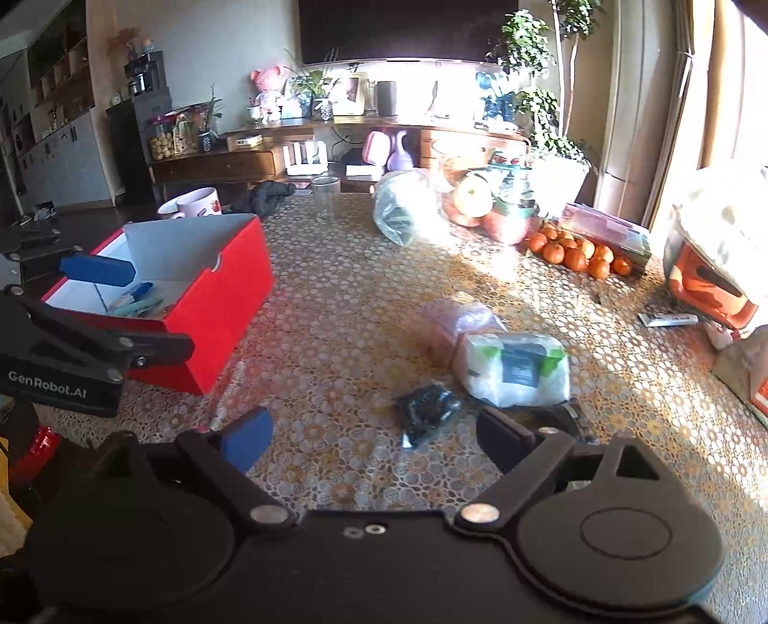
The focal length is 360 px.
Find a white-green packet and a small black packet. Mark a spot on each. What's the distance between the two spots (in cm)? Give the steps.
White-green packet: pixel (516, 370), depth ~ 31.7 cm
Small black packet: pixel (427, 413), depth ~ 29.8 cm
Difference in the image plane ~ 9.4 cm
Depth difference = 31.7 - 29.8 = 1.9 cm
Distance = sqrt(difference in the image plane**2 + depth difference**2) = sqrt(9.4**2 + 1.9**2) = 9.6 cm
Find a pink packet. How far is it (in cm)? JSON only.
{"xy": [456, 317], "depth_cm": 35.4}
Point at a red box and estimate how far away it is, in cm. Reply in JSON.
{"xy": [211, 307], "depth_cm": 34.5}
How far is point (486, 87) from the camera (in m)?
1.50
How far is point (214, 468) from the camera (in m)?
0.07
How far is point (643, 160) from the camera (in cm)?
110.0
